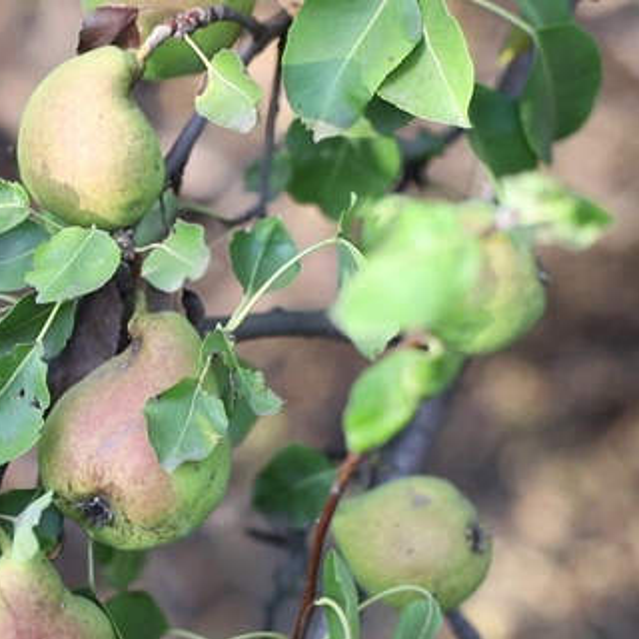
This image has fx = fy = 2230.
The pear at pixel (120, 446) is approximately 6.0 centimetres in width.
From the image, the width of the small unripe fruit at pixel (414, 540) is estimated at 5.0 centimetres.
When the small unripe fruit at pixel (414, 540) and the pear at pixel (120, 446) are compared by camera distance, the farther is the small unripe fruit.
